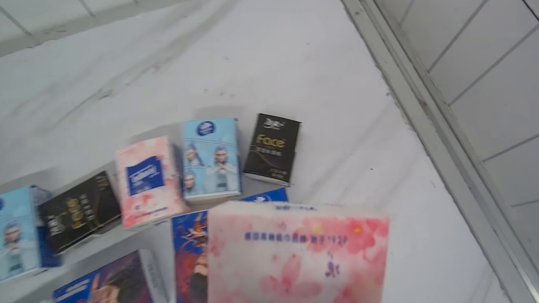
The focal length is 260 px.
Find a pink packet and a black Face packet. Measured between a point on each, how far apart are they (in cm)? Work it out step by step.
Pink packet: at (296, 259), depth ≈ 6.8 cm
Black Face packet: at (270, 158), depth ≈ 26.1 cm
Offset across the image ≈ 4.1 cm
Depth offset = 26.1 − 6.8 = 19.3 cm
Total distance = √(offset across the image² + depth offset²) = √(4.1² + 19.3²) = 19.7 cm
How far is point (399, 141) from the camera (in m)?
0.297
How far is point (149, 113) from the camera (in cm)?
29.1
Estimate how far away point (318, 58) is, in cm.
32.3
